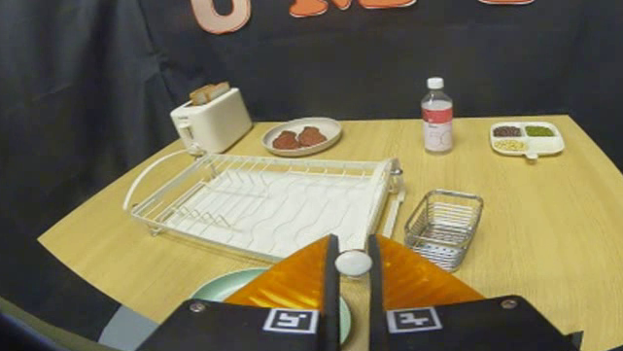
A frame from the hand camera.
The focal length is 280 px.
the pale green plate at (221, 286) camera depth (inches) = 13
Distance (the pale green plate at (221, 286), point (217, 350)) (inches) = 12
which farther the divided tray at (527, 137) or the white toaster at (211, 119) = white toaster
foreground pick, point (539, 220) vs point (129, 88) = point (539, 220)
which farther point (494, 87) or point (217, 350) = point (494, 87)
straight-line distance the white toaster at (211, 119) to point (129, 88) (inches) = 22
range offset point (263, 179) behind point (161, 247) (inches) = 6
